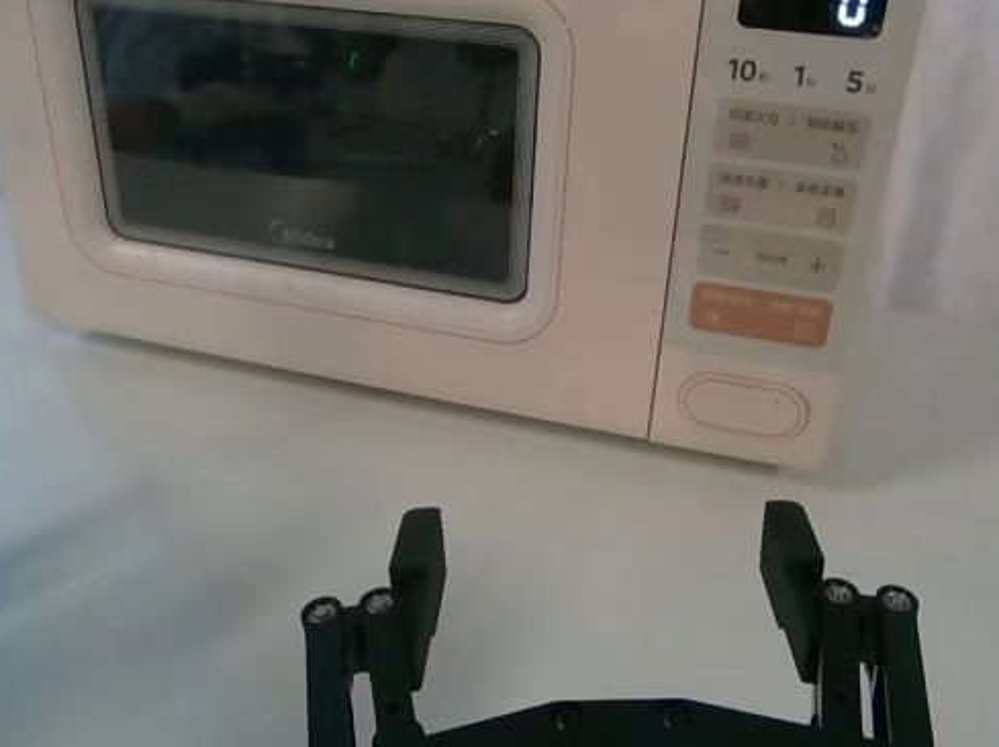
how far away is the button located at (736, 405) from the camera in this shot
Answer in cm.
36.5 cm

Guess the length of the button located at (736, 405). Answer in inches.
2.2 in

